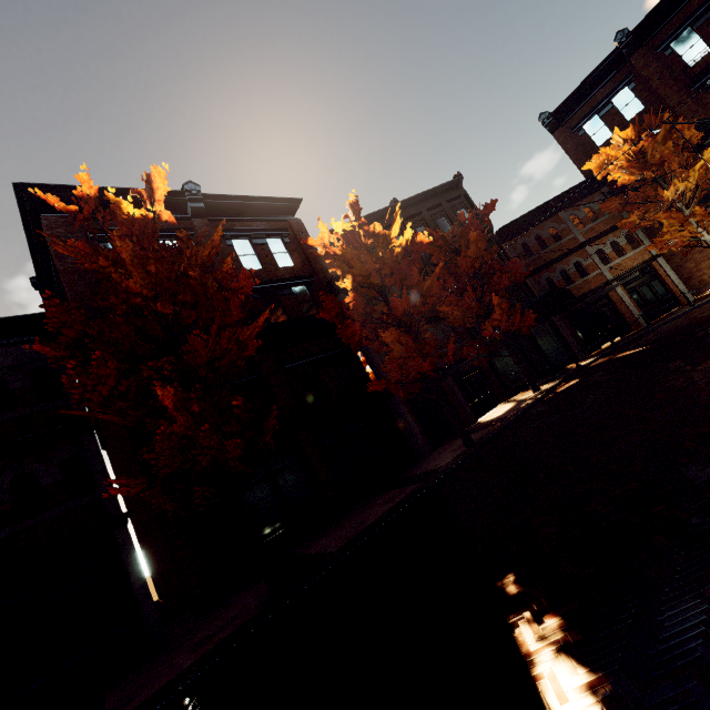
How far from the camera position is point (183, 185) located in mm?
15516

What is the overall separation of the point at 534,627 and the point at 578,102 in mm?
30498

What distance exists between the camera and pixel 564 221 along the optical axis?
2297 cm

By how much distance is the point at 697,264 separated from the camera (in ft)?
69.1

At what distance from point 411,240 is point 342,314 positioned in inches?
157

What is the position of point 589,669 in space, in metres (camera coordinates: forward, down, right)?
(2.81, 2.49, 1.86)

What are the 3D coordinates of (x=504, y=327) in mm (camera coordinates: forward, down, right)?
(17344, -1328, 7290)

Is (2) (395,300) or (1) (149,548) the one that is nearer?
(2) (395,300)

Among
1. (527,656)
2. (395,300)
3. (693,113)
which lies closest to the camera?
(527,656)

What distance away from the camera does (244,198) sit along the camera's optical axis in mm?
17438

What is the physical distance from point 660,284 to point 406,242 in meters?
18.6

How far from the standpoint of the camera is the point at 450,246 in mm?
18125

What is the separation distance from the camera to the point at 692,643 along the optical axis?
259 centimetres

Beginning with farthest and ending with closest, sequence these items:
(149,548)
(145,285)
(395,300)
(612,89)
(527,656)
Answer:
1. (612,89)
2. (149,548)
3. (395,300)
4. (145,285)
5. (527,656)

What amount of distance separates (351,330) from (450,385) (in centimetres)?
794

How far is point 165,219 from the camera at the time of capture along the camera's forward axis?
798 centimetres

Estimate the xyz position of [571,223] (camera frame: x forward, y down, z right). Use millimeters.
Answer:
(22766, -8430, 13908)

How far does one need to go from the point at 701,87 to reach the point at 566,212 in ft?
27.0

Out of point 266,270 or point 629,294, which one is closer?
point 266,270

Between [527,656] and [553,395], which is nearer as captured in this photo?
[527,656]

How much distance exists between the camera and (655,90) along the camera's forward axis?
2066 centimetres

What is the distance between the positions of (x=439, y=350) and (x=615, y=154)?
13795 millimetres

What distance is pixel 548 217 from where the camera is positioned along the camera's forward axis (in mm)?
23156
